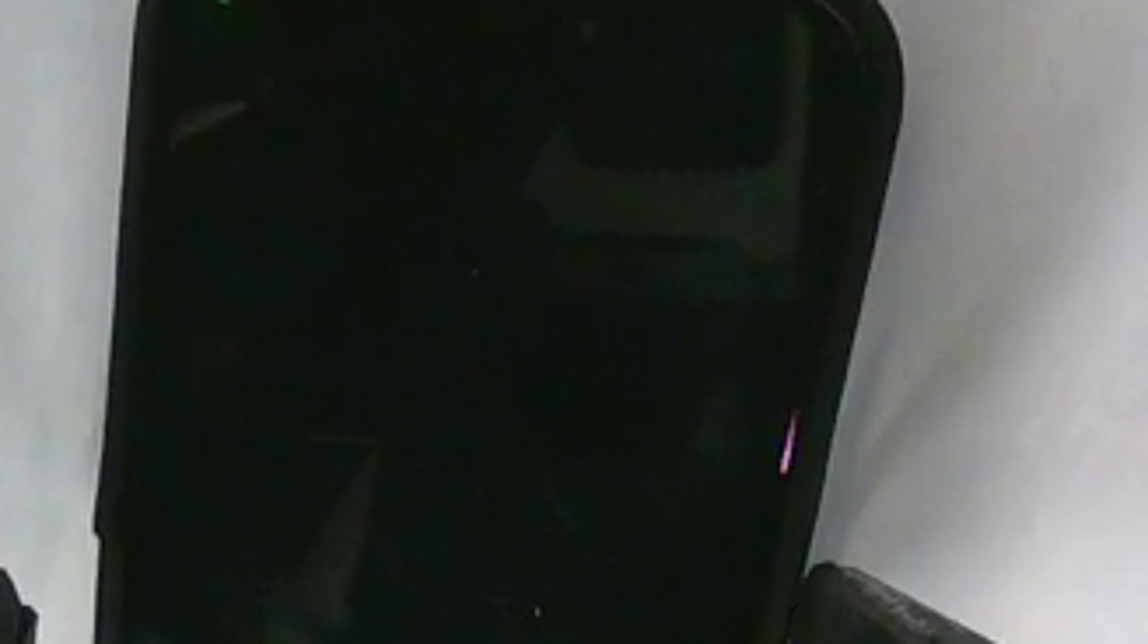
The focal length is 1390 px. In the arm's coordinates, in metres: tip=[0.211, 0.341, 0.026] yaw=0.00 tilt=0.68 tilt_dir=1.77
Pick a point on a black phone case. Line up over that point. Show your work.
Black phone case: at (488, 544)
Spot straight below the gripper: (410, 570)
Offset right in the picture: about 0.009 m
Offset up in the picture: about 0.004 m
Picture right, in the arm's axes = (cos(yaw), sin(yaw)) = (cos(0.00), sin(0.00)) = (1.000, 0.000)
Picture up, in the arm's axes = (-sin(yaw), cos(yaw)) = (0.000, 1.000)
Move = offset right * picture right + offset up * picture up = 0.009 * (1.000, 0.000) + 0.004 * (0.000, 1.000) = (0.009, 0.004) m
New position = tip + move = (0.211, 0.341) + (0.009, 0.004) = (0.220, 0.345) m
Length of the move = sqrt(0.009^2 + 0.004^2) = 0.010 m
Lined up before the move (within 0.02 m)? 0.010 < 0.02, so yes
